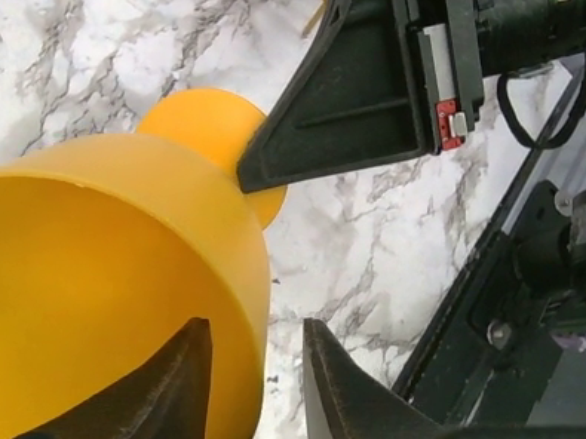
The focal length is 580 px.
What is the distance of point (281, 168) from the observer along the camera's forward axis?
25.7 centimetres

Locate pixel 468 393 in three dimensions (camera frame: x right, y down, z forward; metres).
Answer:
(0.161, 0.161, 0.528)

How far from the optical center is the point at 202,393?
0.123m

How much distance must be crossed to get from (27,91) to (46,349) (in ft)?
1.027

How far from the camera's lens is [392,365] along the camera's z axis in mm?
503

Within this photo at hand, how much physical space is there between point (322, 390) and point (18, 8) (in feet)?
1.469

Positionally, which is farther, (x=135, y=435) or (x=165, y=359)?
(x=165, y=359)

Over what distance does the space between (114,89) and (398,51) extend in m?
0.289

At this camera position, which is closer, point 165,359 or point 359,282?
point 165,359

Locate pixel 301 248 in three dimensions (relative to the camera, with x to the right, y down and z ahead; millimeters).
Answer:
(7, 25, 494)

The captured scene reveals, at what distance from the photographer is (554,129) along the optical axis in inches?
26.44

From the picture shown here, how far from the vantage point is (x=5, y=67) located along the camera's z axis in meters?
0.427

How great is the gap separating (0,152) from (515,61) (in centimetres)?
34.2

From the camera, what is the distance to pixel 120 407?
0.284 feet

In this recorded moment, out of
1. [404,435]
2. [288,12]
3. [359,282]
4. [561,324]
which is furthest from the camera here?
[561,324]

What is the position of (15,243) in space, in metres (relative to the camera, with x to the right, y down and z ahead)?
(-0.081, 0.007, 0.168)

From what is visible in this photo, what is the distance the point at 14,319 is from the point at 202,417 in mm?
82

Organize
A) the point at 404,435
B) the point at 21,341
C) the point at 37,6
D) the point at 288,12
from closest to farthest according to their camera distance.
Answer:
the point at 404,435
the point at 21,341
the point at 37,6
the point at 288,12

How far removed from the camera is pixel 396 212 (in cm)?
54.7

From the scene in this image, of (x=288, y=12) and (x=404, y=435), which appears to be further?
(x=288, y=12)

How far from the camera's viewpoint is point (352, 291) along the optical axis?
1.656ft

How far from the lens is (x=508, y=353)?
55.1 centimetres

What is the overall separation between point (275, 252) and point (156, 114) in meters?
0.236
